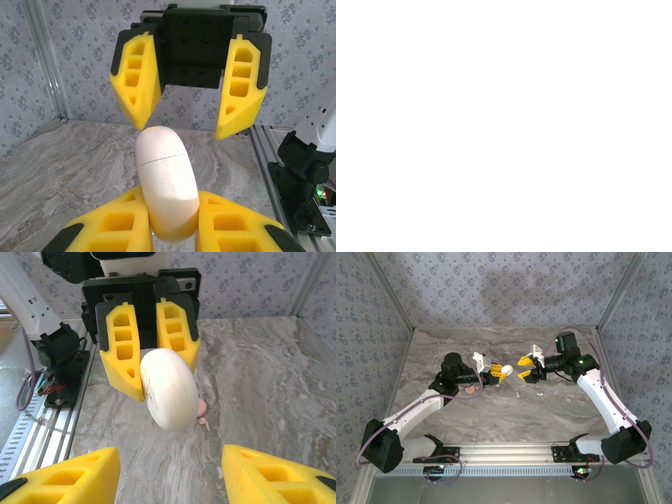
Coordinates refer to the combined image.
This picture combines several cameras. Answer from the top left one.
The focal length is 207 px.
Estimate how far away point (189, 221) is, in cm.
7.0
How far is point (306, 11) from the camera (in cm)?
54.8
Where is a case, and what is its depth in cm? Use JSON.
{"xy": [167, 178], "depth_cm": 7.0}
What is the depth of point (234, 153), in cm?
59.8
